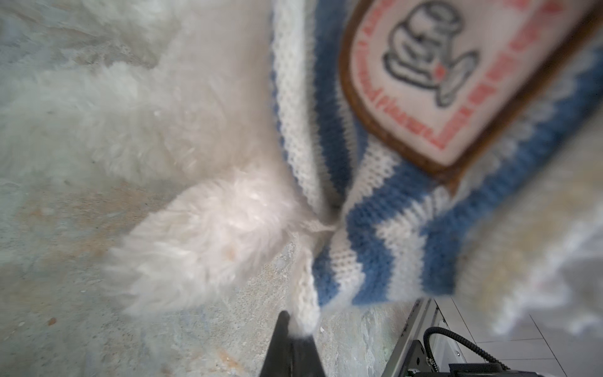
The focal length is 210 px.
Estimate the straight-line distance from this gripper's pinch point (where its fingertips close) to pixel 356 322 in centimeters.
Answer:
27.8

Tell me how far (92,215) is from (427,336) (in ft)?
1.72

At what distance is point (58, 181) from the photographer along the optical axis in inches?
6.27

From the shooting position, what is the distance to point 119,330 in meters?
0.15

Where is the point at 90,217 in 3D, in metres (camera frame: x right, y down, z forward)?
(-0.155, 0.012, 0.162)

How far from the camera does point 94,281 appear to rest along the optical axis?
0.489 feet

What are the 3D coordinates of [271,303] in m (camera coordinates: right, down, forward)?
(-0.022, 0.108, 0.236)

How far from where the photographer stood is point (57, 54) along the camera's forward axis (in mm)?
197

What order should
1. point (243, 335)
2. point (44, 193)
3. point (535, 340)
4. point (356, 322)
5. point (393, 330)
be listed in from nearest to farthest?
point (44, 193), point (243, 335), point (356, 322), point (393, 330), point (535, 340)

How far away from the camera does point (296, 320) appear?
0.07 m

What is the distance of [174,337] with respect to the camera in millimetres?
166

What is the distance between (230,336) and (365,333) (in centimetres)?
22.9

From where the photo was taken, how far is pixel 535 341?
450 millimetres

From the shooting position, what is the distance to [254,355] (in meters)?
0.20

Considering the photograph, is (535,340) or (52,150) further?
(535,340)

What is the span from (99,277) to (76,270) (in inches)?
0.54

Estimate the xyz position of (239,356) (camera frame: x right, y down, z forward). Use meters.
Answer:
(-0.047, 0.133, 0.192)

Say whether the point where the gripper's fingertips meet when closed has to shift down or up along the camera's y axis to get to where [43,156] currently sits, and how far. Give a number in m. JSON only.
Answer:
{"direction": "up", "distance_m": 0.083}

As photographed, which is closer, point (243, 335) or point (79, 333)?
point (79, 333)

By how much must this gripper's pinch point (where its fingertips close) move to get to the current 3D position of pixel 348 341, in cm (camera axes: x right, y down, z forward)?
(8.1, 13.3, 19.9)

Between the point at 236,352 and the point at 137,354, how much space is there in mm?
78

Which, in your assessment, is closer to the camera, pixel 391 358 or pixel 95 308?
pixel 95 308

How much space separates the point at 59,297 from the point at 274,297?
176mm

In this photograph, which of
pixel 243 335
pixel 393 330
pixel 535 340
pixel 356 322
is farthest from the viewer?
pixel 535 340

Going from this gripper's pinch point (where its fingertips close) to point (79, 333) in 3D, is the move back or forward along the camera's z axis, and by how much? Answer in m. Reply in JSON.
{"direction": "forward", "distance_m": 0.040}

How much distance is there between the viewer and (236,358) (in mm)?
189

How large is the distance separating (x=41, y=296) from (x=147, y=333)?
0.218 ft
